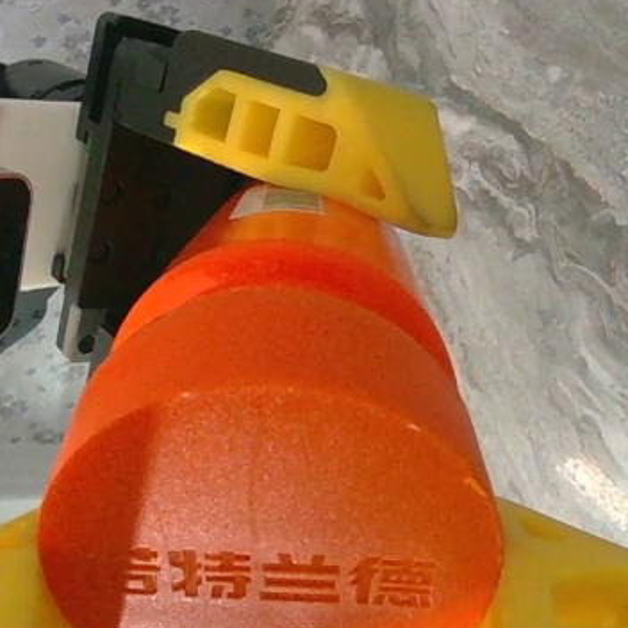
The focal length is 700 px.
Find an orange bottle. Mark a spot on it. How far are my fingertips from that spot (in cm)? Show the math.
Where the fingertips would meet: pixel (267, 544), depth ≈ 9.3 cm
Orange bottle: pixel (270, 530), depth ≈ 7.4 cm
Forward = object depth - fingertip depth = 7.4 - 9.3 = -1.9 cm
Right of the fingertips ≈ 0.0 cm
Down from the fingertips ≈ -0.9 cm
Total distance = √(forward² + right² + down²) = √((-1.9)² + 0.0² + (-0.9)²) = 2.1 cm
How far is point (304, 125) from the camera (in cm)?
14.3
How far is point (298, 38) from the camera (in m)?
0.666
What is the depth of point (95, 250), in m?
0.184
